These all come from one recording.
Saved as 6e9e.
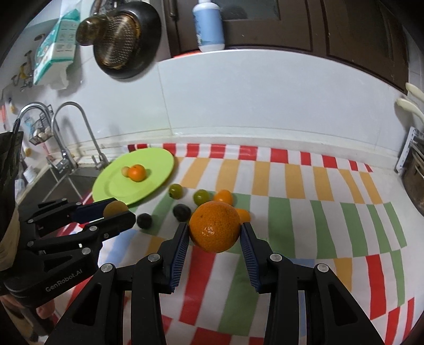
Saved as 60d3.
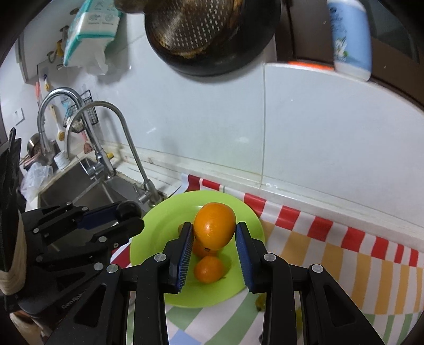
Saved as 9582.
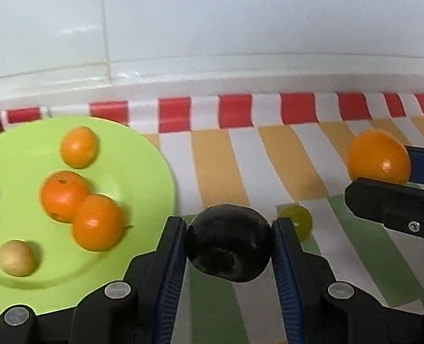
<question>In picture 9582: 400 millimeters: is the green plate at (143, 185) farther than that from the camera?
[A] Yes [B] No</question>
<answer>B</answer>
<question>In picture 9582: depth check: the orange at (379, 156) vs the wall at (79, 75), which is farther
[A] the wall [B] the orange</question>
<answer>A</answer>
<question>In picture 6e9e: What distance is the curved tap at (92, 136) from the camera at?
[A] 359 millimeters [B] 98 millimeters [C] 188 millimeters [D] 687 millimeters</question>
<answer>A</answer>
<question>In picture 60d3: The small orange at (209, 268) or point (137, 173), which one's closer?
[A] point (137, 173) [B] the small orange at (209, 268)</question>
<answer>B</answer>
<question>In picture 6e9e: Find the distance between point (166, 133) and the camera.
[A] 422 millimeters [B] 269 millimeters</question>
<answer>A</answer>
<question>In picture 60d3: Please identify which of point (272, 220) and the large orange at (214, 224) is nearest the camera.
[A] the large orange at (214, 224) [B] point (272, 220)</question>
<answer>A</answer>
